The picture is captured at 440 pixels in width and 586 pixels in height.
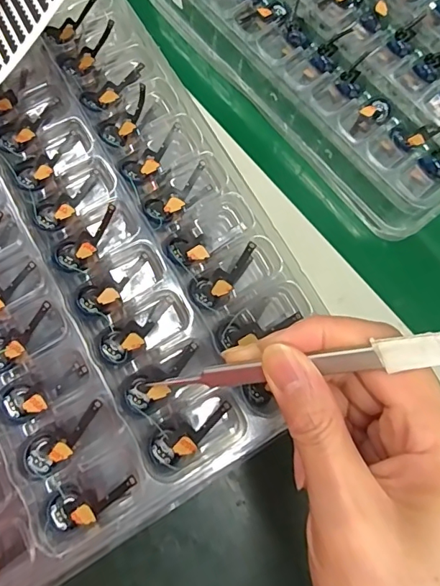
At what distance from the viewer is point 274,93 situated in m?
0.290

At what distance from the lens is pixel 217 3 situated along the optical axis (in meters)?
0.288

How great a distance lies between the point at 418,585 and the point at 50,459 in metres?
0.144

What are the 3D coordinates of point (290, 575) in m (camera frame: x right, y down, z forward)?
(0.033, 0.138, 0.279)

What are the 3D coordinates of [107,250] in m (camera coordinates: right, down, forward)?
(-0.056, -0.025, 0.224)

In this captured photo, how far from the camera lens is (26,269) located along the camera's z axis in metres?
0.217

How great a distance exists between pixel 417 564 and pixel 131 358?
127 millimetres

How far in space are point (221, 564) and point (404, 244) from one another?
0.602m

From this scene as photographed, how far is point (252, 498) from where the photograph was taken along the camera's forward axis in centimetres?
28.5

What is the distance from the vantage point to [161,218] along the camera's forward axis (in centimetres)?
23.2

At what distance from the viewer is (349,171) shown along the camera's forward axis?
0.963ft

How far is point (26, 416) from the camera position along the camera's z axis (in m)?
0.215

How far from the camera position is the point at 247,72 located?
0.977 ft

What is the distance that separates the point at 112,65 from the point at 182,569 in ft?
0.899

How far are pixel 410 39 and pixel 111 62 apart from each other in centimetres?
20.2

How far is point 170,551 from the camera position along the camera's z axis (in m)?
0.282

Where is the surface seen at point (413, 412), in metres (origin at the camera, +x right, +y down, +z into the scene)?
(0.061, 0.034, 0.167)
